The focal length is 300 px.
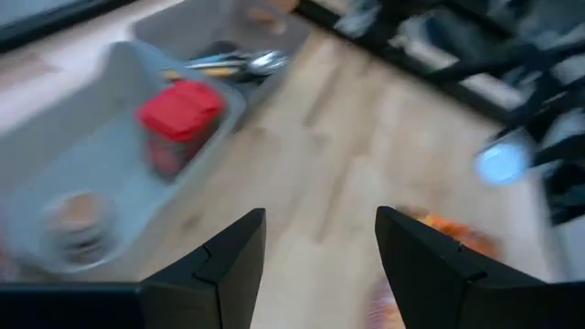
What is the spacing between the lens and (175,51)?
412 mm

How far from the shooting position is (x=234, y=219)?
298mm

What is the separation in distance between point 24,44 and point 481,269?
47.2 centimetres

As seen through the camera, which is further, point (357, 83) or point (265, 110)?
point (357, 83)

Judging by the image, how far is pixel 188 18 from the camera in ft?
1.348

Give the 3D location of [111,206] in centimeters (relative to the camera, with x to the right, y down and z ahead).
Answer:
(-16.6, 3.6, 26.5)

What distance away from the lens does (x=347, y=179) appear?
380mm

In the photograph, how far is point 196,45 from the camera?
0.433 metres

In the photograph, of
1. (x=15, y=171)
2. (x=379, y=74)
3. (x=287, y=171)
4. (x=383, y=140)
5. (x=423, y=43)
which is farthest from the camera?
(x=423, y=43)

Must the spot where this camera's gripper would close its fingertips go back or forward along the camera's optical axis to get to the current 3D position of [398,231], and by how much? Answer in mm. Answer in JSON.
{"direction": "back", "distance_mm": 23}

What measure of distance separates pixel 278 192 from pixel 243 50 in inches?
9.61

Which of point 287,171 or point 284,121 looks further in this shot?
point 284,121

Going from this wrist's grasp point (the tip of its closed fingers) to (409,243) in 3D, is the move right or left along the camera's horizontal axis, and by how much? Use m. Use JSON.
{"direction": "right", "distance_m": 0.021}

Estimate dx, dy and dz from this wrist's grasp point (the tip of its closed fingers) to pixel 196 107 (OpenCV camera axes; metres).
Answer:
(-0.095, -0.071, 0.146)

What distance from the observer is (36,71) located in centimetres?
32.4

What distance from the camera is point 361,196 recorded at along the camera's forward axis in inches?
14.58

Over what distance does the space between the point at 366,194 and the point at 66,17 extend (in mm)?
437

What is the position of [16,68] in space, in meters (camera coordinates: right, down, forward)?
(-0.303, -0.108, 0.319)

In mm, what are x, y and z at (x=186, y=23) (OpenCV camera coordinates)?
(-152, -200, 409)

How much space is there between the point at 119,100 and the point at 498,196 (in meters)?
0.545

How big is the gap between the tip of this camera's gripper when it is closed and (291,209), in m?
0.219

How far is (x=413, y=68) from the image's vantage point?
58.5 centimetres

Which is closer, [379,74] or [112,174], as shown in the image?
[112,174]

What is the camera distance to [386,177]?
40.5 centimetres

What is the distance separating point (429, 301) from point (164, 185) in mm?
273

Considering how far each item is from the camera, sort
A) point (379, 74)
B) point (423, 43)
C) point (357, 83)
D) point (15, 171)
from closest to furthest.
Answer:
point (15, 171), point (357, 83), point (379, 74), point (423, 43)

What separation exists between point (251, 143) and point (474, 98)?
494 millimetres
